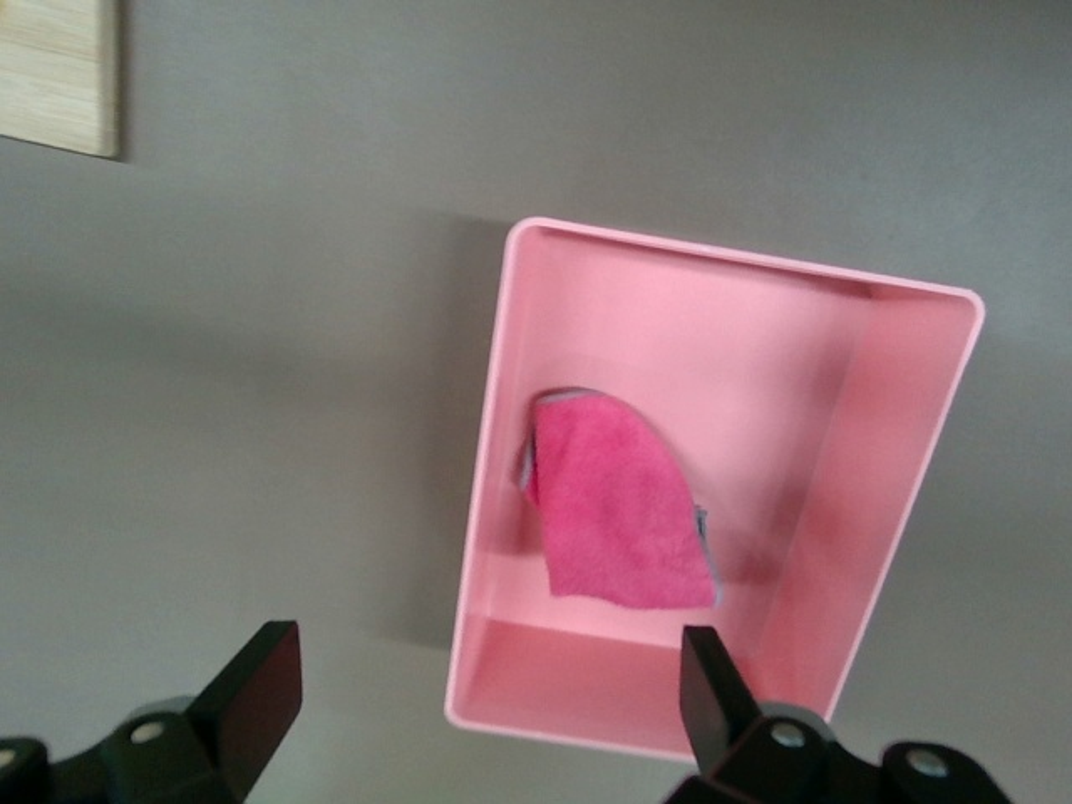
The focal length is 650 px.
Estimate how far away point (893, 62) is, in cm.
37.6
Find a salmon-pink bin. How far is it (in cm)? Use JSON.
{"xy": [794, 381], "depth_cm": 43.7}
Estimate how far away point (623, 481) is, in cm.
42.2
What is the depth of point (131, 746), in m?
0.10
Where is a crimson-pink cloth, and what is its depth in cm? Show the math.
Location: (605, 481)
Endpoints: (578, 391), (639, 607)
Span in pixels = sqrt((639 - 578)**2 + (607 - 391)**2) = 224 px
Real span ~ 14.4 cm
Distance from the camera = focal length * real span / span in pixels = 650 * 14.4 / 224 = 41.8 cm
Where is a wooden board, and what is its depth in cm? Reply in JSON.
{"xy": [57, 42], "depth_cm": 37.6}
